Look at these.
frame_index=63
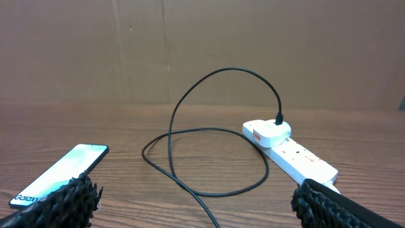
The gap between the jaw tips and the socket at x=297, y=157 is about 31.2cm.
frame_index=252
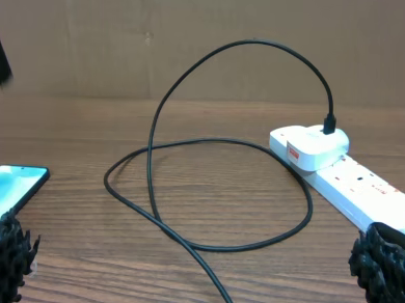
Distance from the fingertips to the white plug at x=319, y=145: 31.8cm.
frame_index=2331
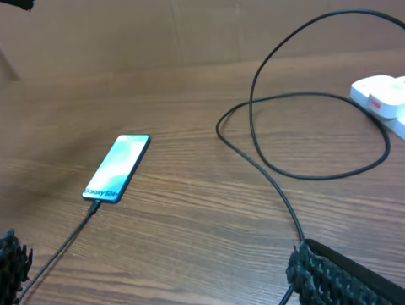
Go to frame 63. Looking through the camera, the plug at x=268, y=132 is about 38.3cm away.
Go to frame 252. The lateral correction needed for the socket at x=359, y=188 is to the right.
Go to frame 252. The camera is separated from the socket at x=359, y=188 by 35.4cm.
